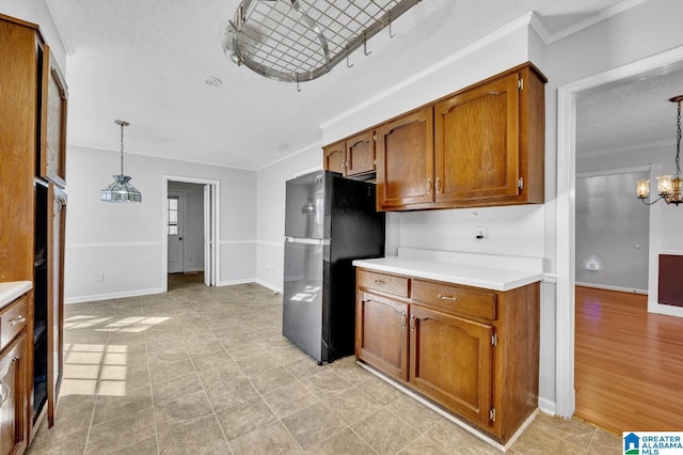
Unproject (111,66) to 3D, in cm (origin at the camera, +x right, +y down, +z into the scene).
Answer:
(-178, -125, 230)

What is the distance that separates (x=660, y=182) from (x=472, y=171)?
11.2ft

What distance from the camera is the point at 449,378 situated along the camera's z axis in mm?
1812

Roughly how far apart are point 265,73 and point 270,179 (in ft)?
12.9

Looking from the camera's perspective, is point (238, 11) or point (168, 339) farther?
point (168, 339)

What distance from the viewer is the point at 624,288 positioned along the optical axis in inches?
217

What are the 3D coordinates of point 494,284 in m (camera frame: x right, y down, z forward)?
(0.81, 0.30, 1.56)

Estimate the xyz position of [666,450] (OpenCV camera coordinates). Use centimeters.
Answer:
(175, 120, 160)

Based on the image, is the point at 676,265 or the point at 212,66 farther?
the point at 676,265

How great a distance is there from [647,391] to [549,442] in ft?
3.90

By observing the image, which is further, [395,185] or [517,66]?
[395,185]

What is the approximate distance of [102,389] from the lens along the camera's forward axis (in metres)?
2.17

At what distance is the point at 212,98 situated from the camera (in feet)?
9.37

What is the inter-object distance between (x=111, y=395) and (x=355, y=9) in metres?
2.99

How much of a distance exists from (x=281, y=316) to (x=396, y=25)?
134 inches

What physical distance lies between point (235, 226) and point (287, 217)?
331cm

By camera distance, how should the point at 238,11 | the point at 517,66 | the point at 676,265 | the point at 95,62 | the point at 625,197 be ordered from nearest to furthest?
1. the point at 238,11
2. the point at 517,66
3. the point at 95,62
4. the point at 676,265
5. the point at 625,197

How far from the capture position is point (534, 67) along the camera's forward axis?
177 centimetres

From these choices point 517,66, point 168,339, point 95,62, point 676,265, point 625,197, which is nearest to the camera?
point 517,66

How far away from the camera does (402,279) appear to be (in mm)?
2090

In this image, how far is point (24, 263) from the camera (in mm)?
1380

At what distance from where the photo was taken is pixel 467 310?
67.3 inches

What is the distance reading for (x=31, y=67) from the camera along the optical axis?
1364 millimetres
